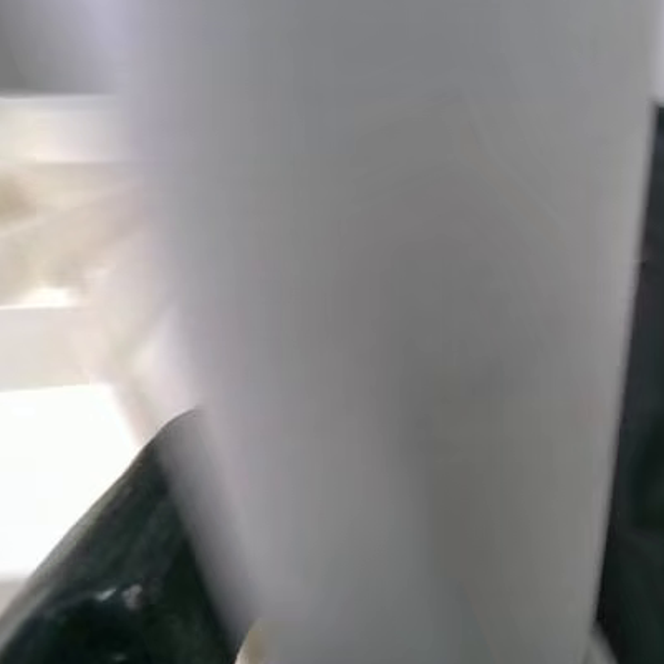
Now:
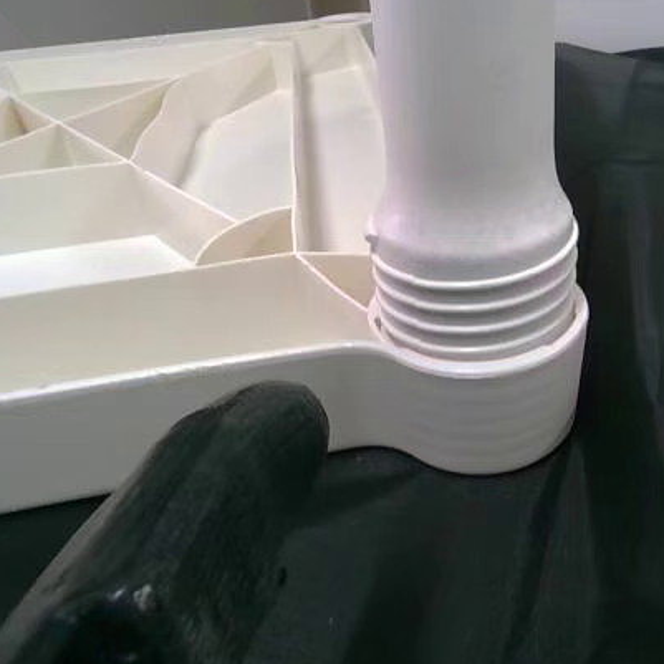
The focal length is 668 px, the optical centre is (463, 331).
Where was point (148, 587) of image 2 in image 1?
on the gripper
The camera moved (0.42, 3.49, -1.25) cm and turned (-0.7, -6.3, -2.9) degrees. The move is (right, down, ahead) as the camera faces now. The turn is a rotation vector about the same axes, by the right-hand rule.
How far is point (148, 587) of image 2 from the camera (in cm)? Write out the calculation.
In image 1: it moves with the camera, so can't triangulate
Depth by eye: about 5.7 cm
